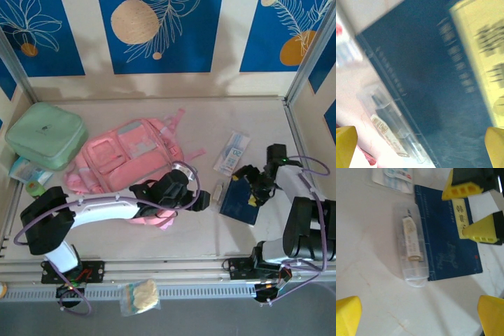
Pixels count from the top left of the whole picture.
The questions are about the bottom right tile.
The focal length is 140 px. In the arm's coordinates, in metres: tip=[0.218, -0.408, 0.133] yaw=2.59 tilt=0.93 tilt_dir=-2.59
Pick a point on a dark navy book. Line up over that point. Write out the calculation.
Dark navy book: at (450, 238)
Where the gripper would land: (377, 300)
Error right in the image ~ 0.127 m
Error up in the image ~ 0.114 m
Image right, in the arm's axes = (cos(yaw), sin(yaw)) = (cos(2.59), sin(2.59)) = (-0.852, 0.524)
Image up, in the arm's axes = (-sin(yaw), cos(yaw)) = (-0.524, -0.852)
Move = error right * image right + error up * image up = 0.127 * (-0.852, 0.524) + 0.114 * (-0.524, -0.852) = (-0.168, -0.031) m
Target = tip + move = (0.218, -0.408) + (-0.168, -0.031) = (0.050, -0.439) m
Distance to move = sqrt((-0.168)**2 + (-0.031)**2) = 0.171 m
Lined up already (within 0.02 m)? 0.171 >= 0.02, so no
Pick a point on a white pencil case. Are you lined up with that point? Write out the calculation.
White pencil case: at (412, 242)
Where the gripper would land: (377, 300)
Error right in the image ~ 0.041 m
Error up in the image ~ 0.085 m
Image right, in the arm's axes = (cos(yaw), sin(yaw)) = (cos(2.59), sin(2.59)) = (-0.852, 0.524)
Image up, in the arm's axes = (-sin(yaw), cos(yaw)) = (-0.524, -0.852)
Move = error right * image right + error up * image up = 0.041 * (-0.852, 0.524) + 0.085 * (-0.524, -0.852) = (-0.079, -0.051) m
Target = tip + move = (0.218, -0.408) + (-0.079, -0.051) = (0.139, -0.459) m
Distance to move = sqrt((-0.079)**2 + (-0.051)**2) = 0.094 m
Lined up (within 0.02 m)? 0.094 >= 0.02, so no
